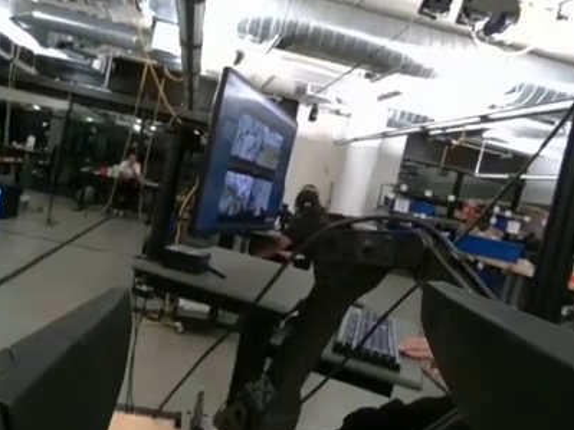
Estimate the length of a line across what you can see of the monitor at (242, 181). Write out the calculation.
Actual size ≈ 41.3 cm
Edge pixels: (233, 232), (259, 92)
Size in pixels = √((259 - 233)² + (232 - 92)²) = 142 px
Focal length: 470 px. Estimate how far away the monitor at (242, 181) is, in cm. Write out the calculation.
Depth = focal length · actual size / size in pixels = 470 · 41.3 / 142 = 136.7 cm
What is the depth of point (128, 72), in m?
6.06
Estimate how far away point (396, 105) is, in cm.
541.3
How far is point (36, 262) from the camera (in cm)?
479.3
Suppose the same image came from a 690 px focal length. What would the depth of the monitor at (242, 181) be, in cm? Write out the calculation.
Depth = focal length · actual size / size in pixels = 690 · 41.3 / 142 = 200.7 cm
